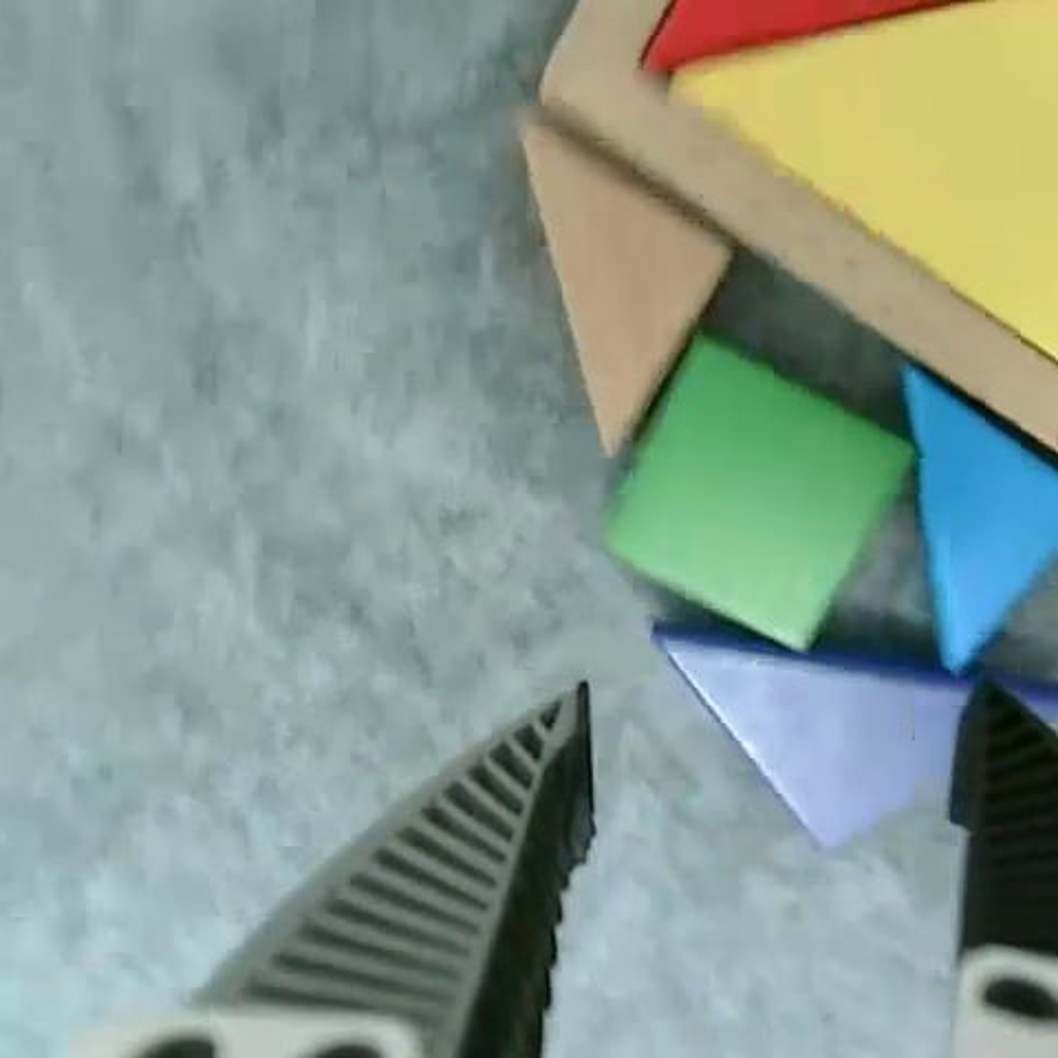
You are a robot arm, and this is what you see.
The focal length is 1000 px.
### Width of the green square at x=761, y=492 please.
4 centimetres.

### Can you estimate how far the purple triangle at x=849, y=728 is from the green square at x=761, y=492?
4 centimetres.

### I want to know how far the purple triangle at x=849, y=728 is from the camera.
16 centimetres.

